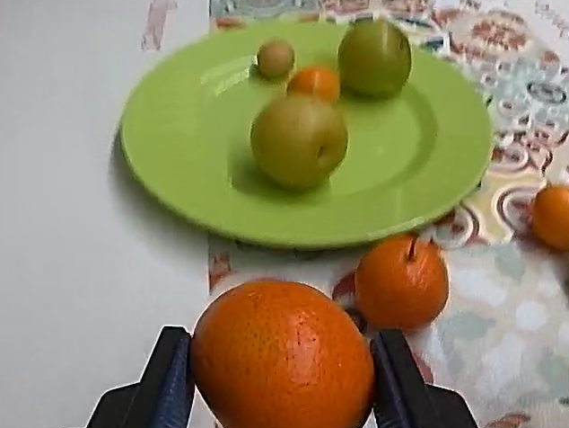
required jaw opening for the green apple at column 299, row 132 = 0.05 metres
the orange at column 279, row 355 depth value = 0.10 metres
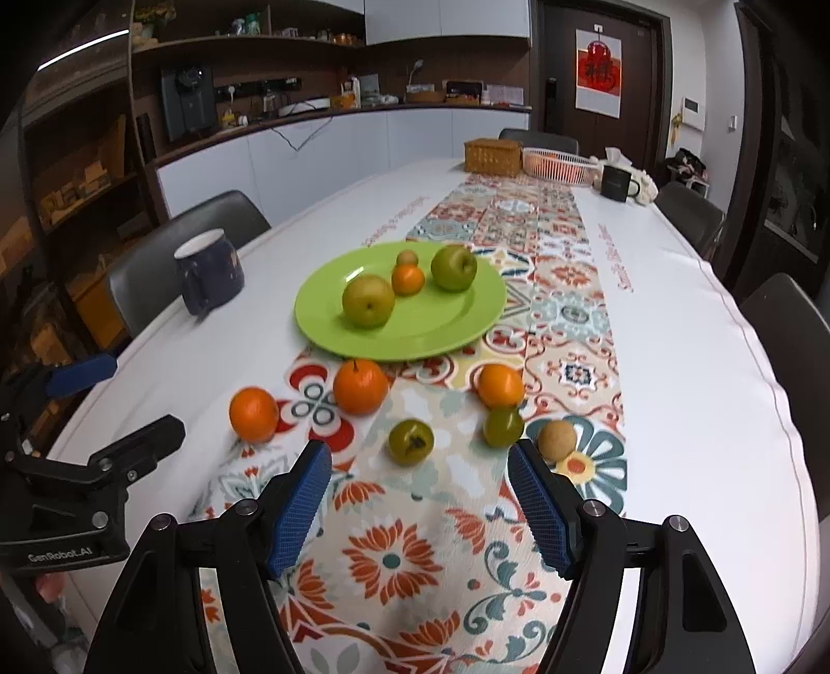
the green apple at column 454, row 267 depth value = 0.32 metres
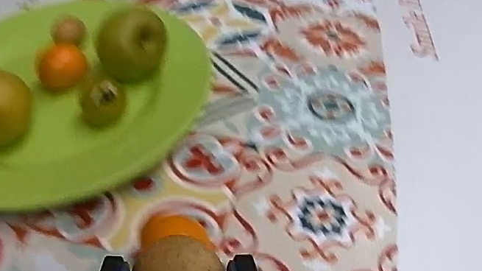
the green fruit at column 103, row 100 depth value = 0.27 metres
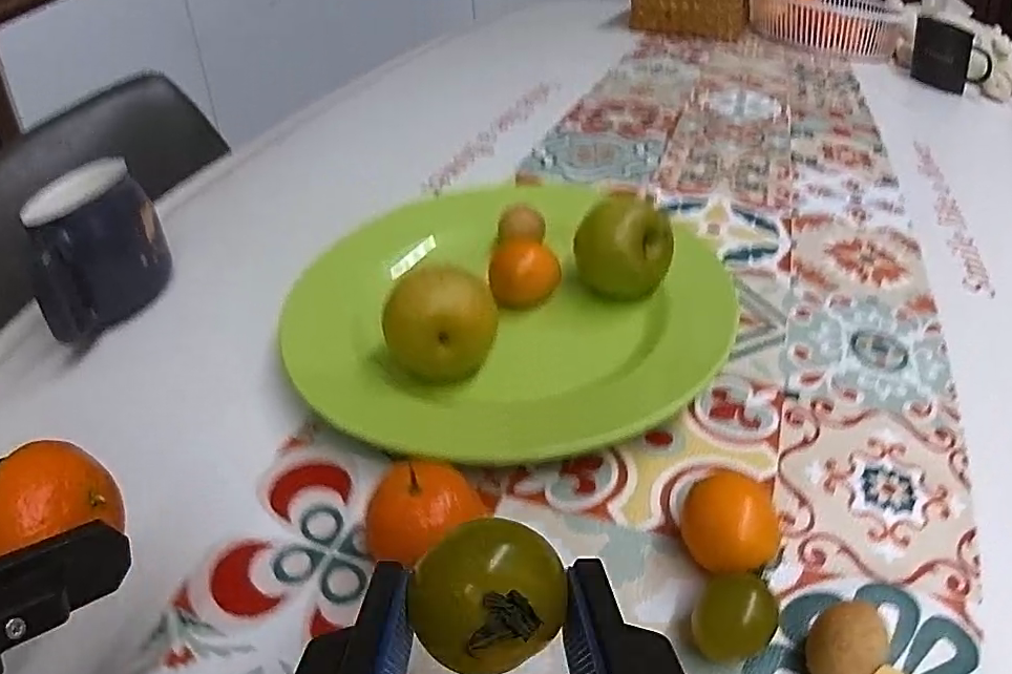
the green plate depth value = 0.29 metres
